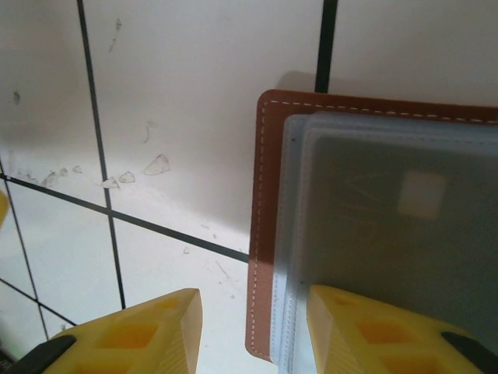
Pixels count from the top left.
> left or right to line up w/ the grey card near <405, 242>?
right
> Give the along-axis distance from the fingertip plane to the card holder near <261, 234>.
0.02 metres
